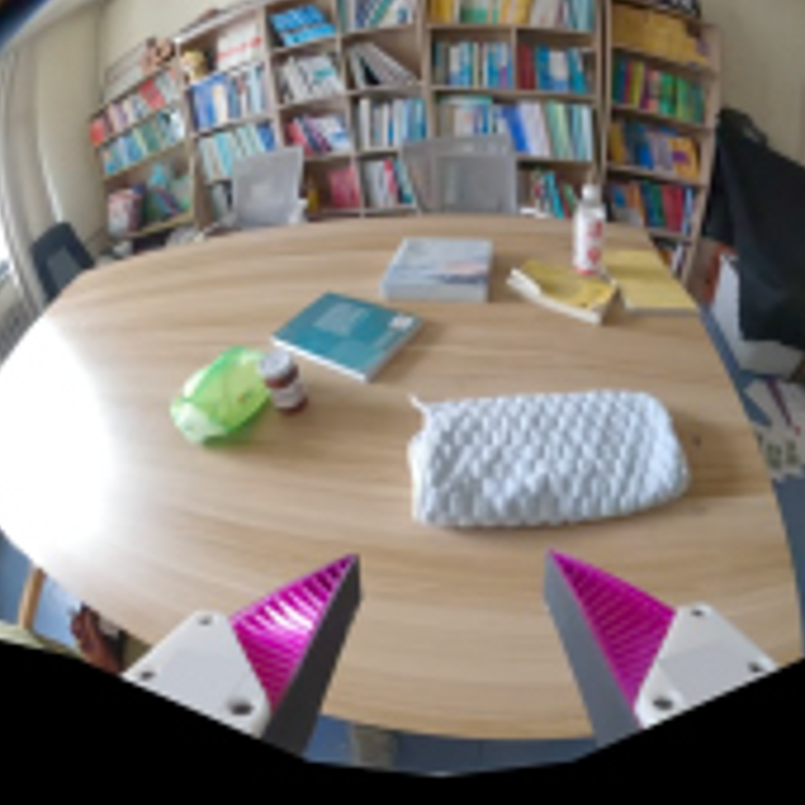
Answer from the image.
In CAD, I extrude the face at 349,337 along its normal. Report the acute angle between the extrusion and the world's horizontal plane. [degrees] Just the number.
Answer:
88
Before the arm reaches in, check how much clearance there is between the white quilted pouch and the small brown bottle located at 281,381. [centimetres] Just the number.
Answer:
17.4
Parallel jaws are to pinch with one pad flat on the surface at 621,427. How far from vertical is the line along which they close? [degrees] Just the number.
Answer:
3
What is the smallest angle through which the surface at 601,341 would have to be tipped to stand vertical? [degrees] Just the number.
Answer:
90
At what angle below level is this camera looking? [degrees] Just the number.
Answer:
45
